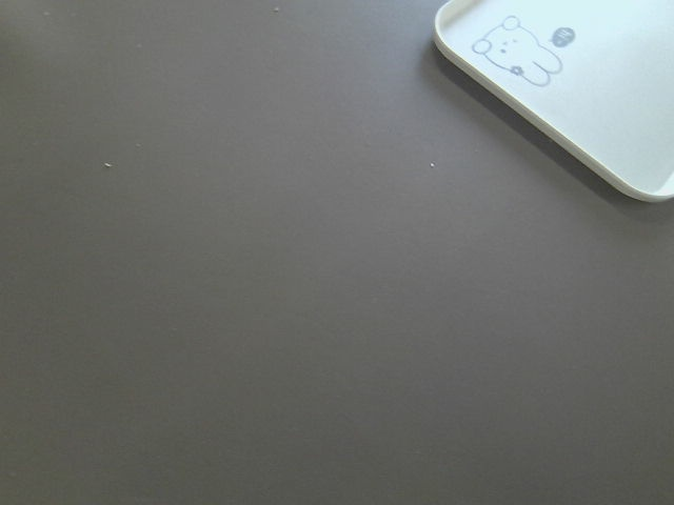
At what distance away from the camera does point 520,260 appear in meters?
0.306

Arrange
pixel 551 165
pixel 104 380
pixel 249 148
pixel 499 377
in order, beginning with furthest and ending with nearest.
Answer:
pixel 551 165, pixel 249 148, pixel 499 377, pixel 104 380

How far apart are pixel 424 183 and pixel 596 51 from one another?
0.682 ft

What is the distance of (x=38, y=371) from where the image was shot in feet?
0.796

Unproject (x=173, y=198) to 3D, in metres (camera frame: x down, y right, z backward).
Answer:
(-0.034, -0.098, -0.291)

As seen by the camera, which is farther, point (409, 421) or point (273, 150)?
point (273, 150)

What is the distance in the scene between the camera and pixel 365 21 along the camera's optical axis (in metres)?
0.374

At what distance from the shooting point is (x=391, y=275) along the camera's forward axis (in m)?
0.290

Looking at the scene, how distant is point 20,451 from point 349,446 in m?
0.155

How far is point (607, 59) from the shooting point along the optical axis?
0.393 metres

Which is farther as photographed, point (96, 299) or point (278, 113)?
point (278, 113)

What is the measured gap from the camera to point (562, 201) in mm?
329

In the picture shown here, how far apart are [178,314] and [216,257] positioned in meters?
0.038

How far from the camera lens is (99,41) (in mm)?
331

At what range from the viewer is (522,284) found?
0.299 meters

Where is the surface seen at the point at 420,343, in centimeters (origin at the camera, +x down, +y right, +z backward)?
(5.0, 4.7, -27.5)

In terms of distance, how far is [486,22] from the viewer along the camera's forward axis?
1.283 feet

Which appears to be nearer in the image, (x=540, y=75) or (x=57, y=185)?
(x=57, y=185)

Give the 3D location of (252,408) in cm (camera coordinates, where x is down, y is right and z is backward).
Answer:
(7.8, -4.3, -24.9)

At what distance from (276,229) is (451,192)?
4.61 inches

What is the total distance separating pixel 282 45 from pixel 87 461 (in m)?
0.287

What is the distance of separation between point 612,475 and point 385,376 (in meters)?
0.131

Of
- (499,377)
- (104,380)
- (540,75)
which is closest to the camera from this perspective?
(104,380)
